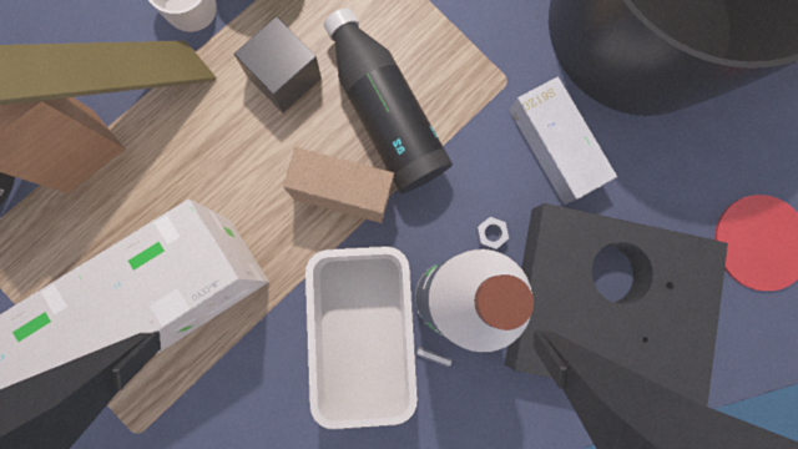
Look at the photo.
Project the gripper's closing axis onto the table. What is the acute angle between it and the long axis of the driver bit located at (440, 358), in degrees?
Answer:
20°.
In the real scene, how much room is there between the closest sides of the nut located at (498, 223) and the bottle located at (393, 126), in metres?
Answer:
0.058 metres.
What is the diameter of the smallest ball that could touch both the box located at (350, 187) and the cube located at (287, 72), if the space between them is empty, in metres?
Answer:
0.053 metres.
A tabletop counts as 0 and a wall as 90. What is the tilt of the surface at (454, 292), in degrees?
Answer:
64°.
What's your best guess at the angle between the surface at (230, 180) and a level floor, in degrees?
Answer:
0°.
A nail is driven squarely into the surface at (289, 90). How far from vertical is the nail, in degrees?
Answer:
90°.
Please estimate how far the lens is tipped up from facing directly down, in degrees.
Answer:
8°.
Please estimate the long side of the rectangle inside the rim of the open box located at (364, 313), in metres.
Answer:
0.126 metres.
